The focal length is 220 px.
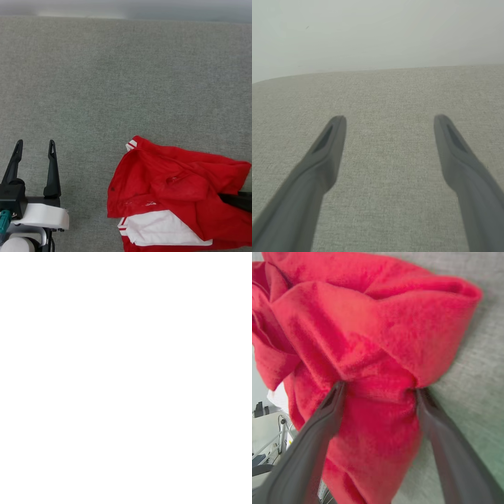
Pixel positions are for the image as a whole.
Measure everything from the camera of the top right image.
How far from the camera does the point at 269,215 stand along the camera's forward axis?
6.7cm

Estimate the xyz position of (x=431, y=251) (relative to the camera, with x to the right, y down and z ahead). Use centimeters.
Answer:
(3.8, 8.9, 16.2)

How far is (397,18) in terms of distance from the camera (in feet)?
1.752

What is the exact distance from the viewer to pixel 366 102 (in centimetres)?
32.3

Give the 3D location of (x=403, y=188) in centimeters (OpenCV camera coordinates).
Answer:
(2.3, 5.5, 20.3)

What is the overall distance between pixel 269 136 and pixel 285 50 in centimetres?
44.9

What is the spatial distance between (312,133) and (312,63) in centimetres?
44.6

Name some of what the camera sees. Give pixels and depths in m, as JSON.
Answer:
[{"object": "pale wall", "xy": [403, 8], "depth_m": 0.515}]

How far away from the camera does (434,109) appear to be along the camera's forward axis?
283mm

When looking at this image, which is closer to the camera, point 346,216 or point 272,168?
point 346,216

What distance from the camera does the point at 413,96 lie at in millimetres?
319

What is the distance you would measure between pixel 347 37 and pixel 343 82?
0.250 m

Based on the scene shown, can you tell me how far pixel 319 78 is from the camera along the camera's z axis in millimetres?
435

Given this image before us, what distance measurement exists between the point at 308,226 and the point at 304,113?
0.269m

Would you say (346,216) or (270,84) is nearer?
(346,216)

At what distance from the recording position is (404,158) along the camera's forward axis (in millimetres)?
228

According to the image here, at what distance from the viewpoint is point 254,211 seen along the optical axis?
21.3 centimetres

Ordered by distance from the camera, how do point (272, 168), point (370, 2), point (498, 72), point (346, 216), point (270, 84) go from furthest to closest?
point (370, 2) → point (270, 84) → point (498, 72) → point (272, 168) → point (346, 216)
